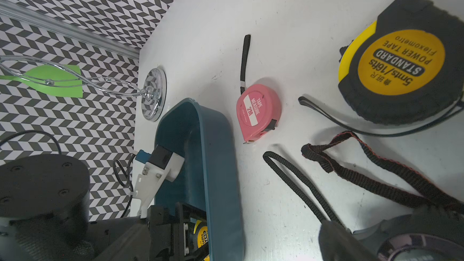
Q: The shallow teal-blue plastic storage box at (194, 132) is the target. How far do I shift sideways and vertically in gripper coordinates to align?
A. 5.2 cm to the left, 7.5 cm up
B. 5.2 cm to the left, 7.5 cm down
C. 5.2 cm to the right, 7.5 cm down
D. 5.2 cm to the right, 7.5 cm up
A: B. 5.2 cm to the left, 7.5 cm down
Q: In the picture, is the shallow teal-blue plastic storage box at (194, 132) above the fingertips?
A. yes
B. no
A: A. yes
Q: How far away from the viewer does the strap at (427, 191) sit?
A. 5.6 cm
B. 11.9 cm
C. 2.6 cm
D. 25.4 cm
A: B. 11.9 cm
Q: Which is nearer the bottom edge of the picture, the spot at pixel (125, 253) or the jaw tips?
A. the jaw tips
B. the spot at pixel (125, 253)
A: B. the spot at pixel (125, 253)
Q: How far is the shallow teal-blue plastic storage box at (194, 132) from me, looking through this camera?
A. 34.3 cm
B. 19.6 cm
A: A. 34.3 cm
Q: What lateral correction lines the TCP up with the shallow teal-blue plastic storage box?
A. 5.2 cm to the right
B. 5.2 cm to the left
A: B. 5.2 cm to the left
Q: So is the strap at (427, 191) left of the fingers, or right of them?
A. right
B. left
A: A. right
